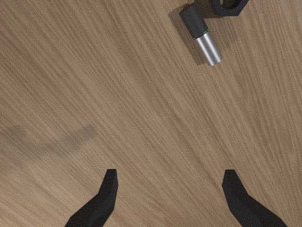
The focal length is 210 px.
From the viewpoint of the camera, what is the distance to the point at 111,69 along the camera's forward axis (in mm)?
258

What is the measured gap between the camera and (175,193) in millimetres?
371

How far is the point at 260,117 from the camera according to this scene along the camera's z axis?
28.4cm

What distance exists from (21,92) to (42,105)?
0.099ft

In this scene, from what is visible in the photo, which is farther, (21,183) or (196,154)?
(21,183)

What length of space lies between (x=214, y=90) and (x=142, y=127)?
110mm

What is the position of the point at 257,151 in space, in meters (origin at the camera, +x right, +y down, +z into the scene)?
(0.157, 0.056, 0.315)

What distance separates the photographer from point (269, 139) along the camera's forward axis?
0.303 metres

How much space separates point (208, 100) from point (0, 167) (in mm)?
353

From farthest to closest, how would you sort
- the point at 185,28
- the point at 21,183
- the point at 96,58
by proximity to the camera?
the point at 21,183 → the point at 96,58 → the point at 185,28

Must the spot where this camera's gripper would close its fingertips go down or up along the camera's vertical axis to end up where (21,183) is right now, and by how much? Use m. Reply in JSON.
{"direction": "down", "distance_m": 0.078}

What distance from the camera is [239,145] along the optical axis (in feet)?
1.019

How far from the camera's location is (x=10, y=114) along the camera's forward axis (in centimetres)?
29.8

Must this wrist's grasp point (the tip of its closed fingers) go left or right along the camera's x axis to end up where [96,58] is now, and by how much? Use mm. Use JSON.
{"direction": "left", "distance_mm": 78}

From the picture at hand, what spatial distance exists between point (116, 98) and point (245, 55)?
0.539ft

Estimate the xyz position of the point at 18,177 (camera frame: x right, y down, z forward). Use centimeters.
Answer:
(-22.9, 10.9, 36.5)

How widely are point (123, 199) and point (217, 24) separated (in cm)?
32.1

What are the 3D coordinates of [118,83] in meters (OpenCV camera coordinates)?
(-0.041, -0.038, 0.267)

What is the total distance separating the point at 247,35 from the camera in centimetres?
23.1

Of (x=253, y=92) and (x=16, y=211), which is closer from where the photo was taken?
(x=253, y=92)

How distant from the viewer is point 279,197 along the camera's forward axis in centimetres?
36.4

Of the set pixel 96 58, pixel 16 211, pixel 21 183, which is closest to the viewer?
pixel 96 58

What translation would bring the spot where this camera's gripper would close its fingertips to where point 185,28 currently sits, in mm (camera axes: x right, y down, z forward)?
(24, -136, 83)

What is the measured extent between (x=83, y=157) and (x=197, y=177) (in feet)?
0.614

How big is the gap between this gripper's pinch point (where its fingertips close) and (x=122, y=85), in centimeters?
15.3

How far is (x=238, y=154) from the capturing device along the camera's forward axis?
319 millimetres
